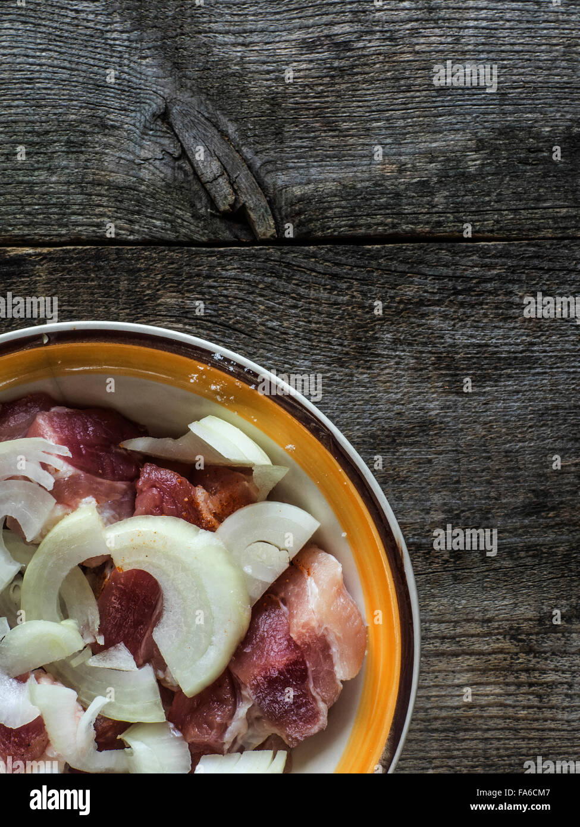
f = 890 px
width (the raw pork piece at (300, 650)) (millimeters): 41
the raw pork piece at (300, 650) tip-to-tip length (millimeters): 70
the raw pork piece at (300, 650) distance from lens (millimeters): 308
